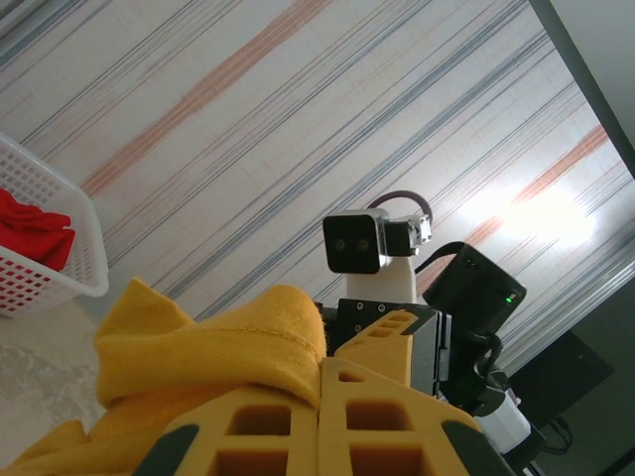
The nearer to the camera, of the spot at pixel column 587, row 216 and the spot at pixel column 315, row 35, is the spot at pixel column 315, row 35.
Looking through the camera, the spot at pixel column 36, row 241 is about 52cm away.
The camera sees the spot at pixel column 345, row 180 at a depth of 71cm.
The camera is separated from the spot at pixel column 291, row 269 by 72cm.
The distance between the lens and the spot at pixel column 327, row 205 is 71cm.
The spot at pixel column 298, row 122 is at a depth of 68cm.
